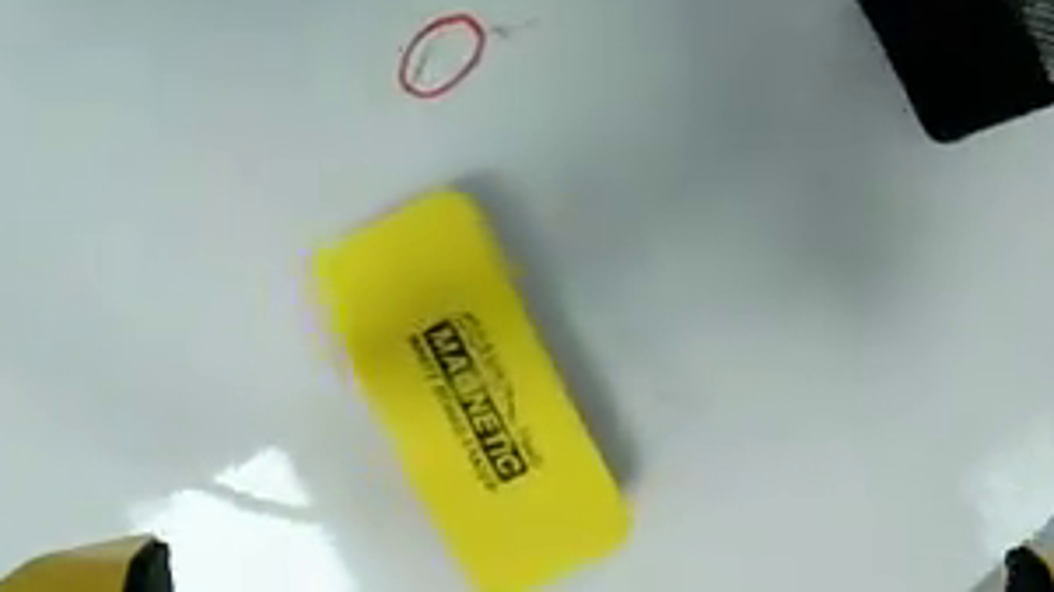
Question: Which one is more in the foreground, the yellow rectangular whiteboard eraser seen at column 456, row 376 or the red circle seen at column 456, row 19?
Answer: The yellow rectangular whiteboard eraser.

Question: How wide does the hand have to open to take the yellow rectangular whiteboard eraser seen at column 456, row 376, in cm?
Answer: 4.8 cm.

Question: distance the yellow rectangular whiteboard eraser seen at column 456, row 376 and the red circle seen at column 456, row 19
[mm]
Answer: 112 mm.

